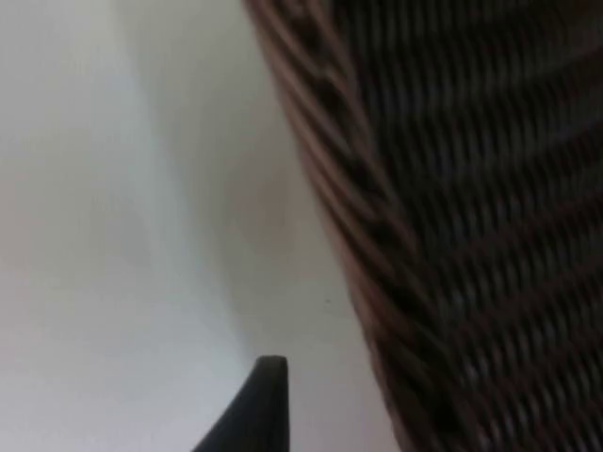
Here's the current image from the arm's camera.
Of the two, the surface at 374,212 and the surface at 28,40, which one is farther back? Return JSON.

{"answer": "surface at 374,212"}

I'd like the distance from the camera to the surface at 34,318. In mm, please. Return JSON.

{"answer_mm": 149}

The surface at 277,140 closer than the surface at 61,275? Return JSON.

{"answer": false}

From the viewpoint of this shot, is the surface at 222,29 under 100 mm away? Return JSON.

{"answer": false}

